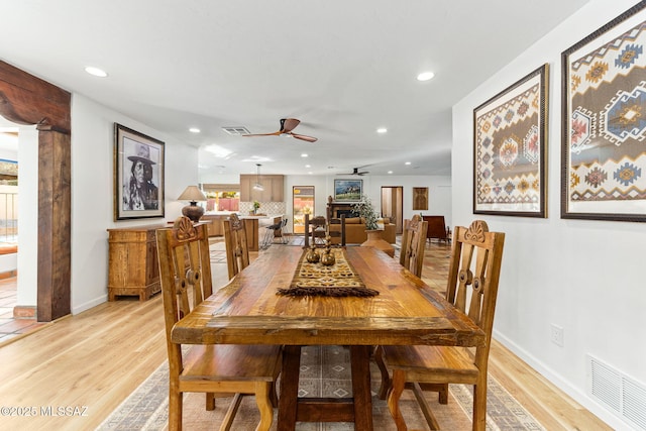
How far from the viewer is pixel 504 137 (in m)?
2.41

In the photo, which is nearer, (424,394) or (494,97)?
(424,394)

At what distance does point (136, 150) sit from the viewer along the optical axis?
157 inches

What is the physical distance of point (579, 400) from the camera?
168cm

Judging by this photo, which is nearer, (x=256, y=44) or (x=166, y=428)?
(x=166, y=428)

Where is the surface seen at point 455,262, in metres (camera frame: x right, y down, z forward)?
(0.72, 0.26, 1.55)

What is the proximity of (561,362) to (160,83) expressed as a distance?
3.92 meters

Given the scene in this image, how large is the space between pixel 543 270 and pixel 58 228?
4.34 meters

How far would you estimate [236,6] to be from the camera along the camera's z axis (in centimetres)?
169

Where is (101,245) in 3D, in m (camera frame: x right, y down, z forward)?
(-2.66, 0.36, 3.42)

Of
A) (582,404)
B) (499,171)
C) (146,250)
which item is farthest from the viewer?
(146,250)

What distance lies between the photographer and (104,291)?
137 inches

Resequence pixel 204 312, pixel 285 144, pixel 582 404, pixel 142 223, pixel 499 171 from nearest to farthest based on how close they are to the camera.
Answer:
pixel 204 312 < pixel 582 404 < pixel 499 171 < pixel 142 223 < pixel 285 144

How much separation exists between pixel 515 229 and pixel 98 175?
4.40 meters

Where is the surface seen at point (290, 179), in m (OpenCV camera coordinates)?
(-1.25, -1.39, 10.87)

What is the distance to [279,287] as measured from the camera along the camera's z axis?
1435 mm

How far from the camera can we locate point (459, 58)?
2.27 m

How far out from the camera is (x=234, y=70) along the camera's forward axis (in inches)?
98.1

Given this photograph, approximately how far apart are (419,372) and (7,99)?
3681 mm

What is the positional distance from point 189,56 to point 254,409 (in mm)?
2544

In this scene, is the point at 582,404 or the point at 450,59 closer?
the point at 582,404

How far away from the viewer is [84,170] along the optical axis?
318 cm

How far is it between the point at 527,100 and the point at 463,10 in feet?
2.92
